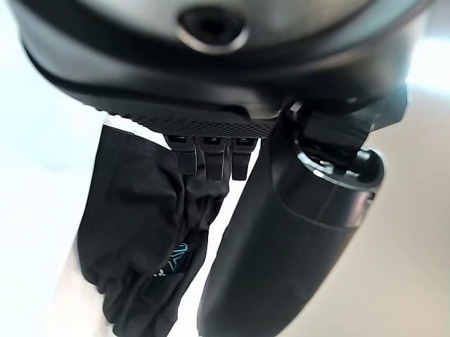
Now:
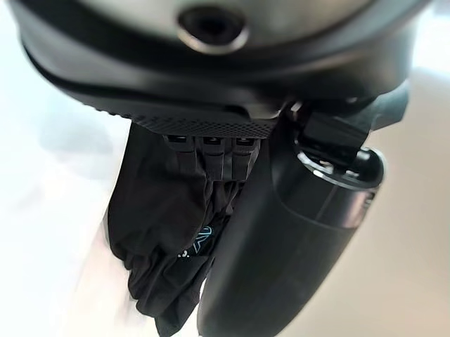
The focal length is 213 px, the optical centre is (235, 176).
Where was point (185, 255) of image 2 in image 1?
[161, 273]
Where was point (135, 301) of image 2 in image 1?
[111, 325]
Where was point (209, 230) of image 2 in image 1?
[184, 247]
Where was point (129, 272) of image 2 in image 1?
[102, 296]
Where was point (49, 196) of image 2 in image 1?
[19, 228]
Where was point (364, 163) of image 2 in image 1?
on the gripper
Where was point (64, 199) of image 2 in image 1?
[33, 230]
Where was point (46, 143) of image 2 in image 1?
[14, 180]
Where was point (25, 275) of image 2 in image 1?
[0, 305]
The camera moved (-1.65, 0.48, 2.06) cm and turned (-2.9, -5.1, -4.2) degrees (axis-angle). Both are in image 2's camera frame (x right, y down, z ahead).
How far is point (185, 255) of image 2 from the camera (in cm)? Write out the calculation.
Match in image 1: (161, 273)
Lens distortion: small
Without the rotation = (161, 273) rotated by (2.9, 5.1, 4.2) degrees = (177, 253)
Parallax in x = 177 − 185 = -8 px, too small to triangulate
Estimated depth ≈ 29.4 cm
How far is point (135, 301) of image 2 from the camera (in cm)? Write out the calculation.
Match in image 1: (111, 325)
Lens distortion: small
Without the rotation = (111, 325) rotated by (2.9, 5.1, 4.2) degrees = (129, 295)
Parallax in x = 129 − 135 = -6 px, too small to triangulate
Estimated depth ≈ 24.4 cm
